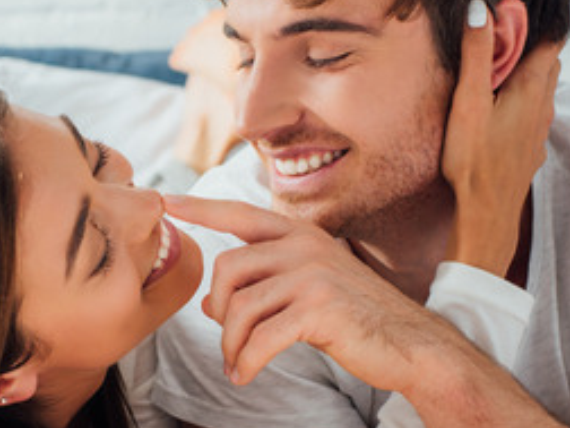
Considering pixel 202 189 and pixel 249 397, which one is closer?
pixel 249 397

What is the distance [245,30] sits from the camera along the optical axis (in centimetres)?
153

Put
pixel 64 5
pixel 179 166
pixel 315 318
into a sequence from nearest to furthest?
pixel 315 318
pixel 179 166
pixel 64 5

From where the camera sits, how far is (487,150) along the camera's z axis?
1515mm

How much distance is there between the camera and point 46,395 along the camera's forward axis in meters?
1.35

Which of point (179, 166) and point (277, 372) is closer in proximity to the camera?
point (277, 372)

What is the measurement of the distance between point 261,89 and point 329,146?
0.31 feet

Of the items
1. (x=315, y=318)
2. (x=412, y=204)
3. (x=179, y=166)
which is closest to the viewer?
(x=315, y=318)

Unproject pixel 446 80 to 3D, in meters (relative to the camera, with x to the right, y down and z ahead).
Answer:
(0.17, -0.14, 1.58)

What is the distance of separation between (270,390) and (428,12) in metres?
0.43

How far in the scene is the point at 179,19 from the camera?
2.82 meters

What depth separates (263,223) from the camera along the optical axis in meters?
1.38

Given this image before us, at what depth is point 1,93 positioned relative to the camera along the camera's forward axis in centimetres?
127

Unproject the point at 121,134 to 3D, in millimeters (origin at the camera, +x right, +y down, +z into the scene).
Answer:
(-251, -121, 2242)

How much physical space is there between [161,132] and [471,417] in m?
1.07

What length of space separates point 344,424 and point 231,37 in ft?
1.38

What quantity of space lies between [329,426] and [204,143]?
776 millimetres

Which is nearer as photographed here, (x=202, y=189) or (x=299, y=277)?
(x=299, y=277)

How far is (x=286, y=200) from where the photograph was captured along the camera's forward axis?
5.15ft

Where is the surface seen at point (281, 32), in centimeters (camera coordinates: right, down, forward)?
(0, -18, 151)

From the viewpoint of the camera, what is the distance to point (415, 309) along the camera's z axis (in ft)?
4.42

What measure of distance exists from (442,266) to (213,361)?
247mm

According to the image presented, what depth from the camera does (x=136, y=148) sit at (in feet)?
7.28
